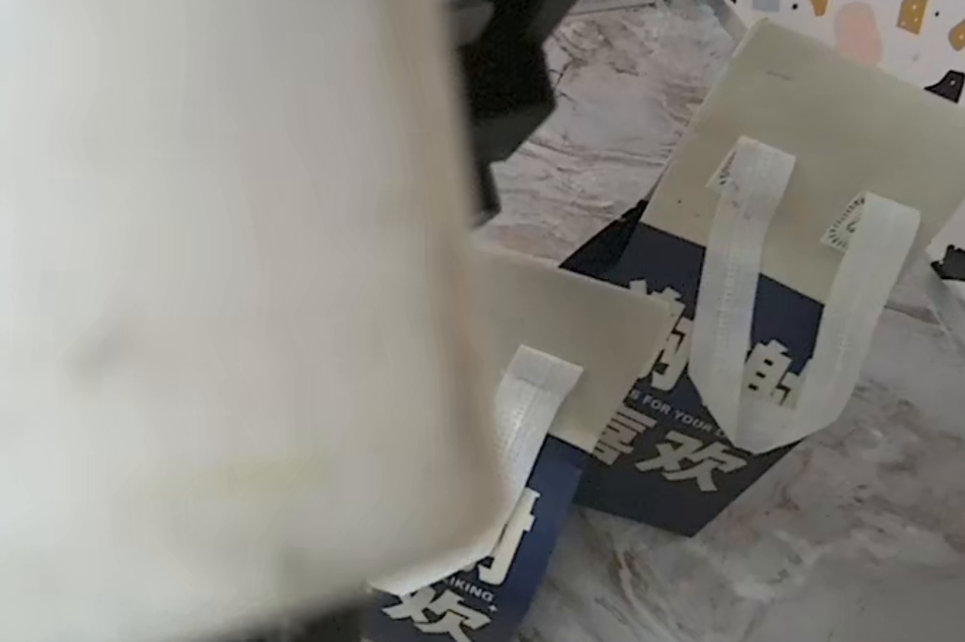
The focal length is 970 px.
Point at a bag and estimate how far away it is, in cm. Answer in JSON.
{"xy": [821, 170], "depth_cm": 41.1}
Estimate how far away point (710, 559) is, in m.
0.55
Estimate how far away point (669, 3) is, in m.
0.90
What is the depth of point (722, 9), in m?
0.90
